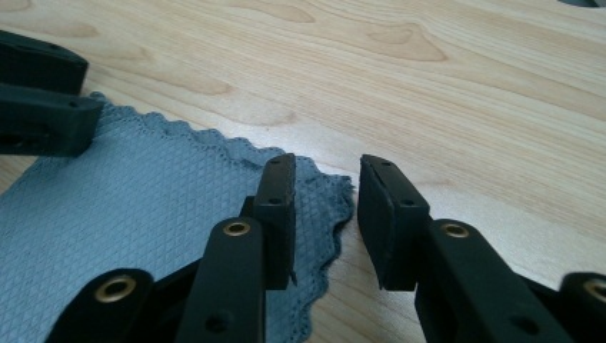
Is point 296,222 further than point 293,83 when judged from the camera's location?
No

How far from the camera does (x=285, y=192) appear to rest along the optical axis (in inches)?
2.98

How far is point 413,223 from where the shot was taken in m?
0.069

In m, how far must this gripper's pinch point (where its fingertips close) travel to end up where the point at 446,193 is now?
0.044

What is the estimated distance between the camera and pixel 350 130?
0.127 meters

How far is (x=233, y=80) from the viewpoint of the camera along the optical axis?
0.141 m

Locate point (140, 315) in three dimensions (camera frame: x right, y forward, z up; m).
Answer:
(-0.027, 0.052, -0.024)

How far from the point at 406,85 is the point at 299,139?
55 millimetres

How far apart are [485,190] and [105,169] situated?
0.142 m

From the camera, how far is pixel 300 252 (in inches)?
4.10

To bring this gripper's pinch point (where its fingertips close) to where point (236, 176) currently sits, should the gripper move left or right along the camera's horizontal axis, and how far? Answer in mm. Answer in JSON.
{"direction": "left", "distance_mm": 31}

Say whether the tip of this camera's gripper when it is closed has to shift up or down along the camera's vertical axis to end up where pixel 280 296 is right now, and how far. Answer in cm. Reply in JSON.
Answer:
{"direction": "down", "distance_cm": 3.3}

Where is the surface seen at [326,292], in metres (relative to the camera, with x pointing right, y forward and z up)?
(0.008, 0.100, -0.039)

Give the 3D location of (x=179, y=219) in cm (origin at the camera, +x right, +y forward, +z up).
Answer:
(-3.8, 9.7, -1.5)

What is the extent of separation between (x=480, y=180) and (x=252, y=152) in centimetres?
8.7

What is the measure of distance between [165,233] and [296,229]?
0.134ft

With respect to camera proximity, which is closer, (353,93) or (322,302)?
(322,302)

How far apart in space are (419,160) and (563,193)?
0.052 meters

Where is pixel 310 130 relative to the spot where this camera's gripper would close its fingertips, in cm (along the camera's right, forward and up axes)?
(-0.5, 1.5, 2.3)

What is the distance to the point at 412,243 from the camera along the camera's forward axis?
7.1 cm

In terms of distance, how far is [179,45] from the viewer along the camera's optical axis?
15.3 cm

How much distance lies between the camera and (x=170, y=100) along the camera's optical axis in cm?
13.7

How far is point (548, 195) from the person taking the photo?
112mm

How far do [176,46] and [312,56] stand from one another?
2.66 inches

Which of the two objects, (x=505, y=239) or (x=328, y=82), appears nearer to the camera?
(x=505, y=239)
